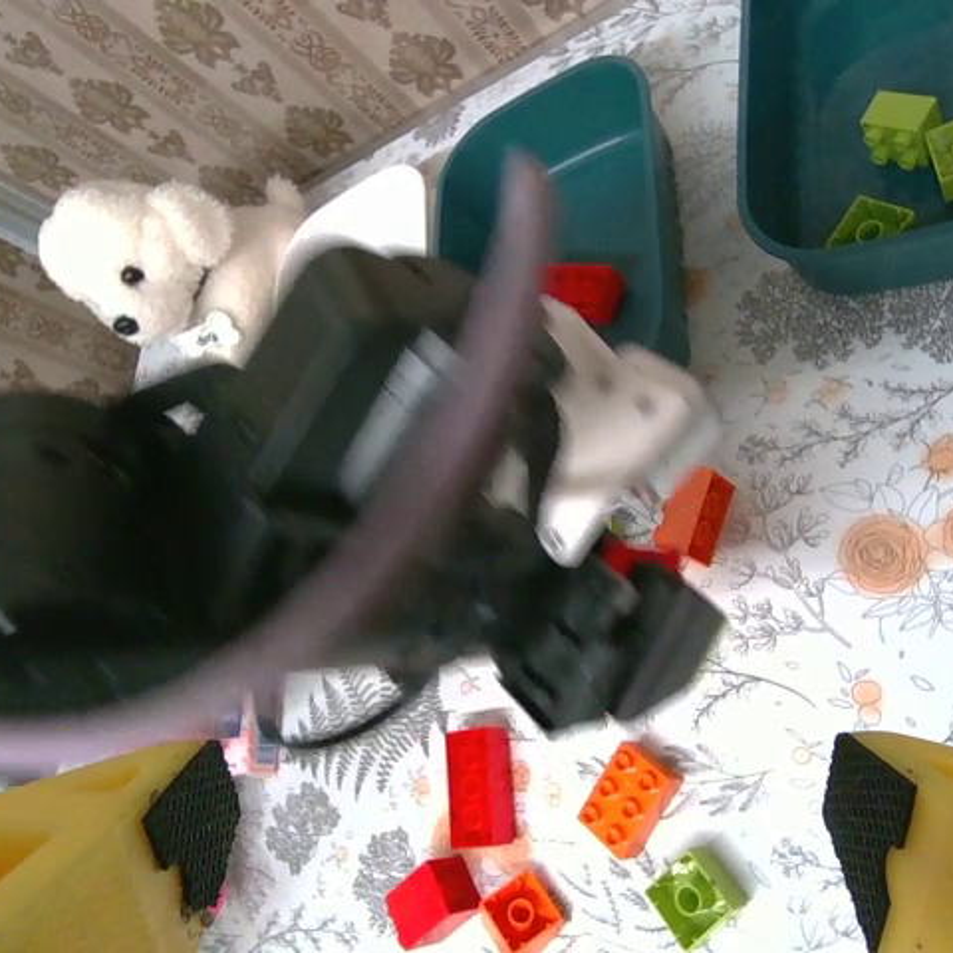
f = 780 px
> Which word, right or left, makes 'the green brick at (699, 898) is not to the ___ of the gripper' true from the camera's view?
left
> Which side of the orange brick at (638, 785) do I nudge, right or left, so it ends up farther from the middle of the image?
left
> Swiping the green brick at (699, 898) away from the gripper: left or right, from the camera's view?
right
